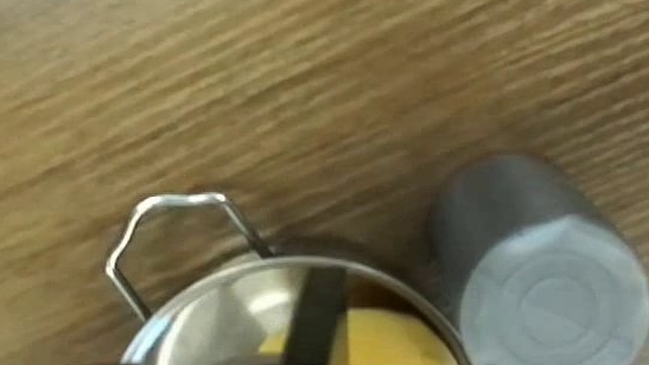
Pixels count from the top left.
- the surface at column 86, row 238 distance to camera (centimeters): 26.7
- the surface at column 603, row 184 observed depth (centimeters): 25.7
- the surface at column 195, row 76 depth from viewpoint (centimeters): 25.4
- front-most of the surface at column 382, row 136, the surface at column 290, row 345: surface at column 290, row 345
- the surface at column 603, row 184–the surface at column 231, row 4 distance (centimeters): 12.1
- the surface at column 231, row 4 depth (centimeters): 24.9
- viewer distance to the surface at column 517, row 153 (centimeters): 25.5
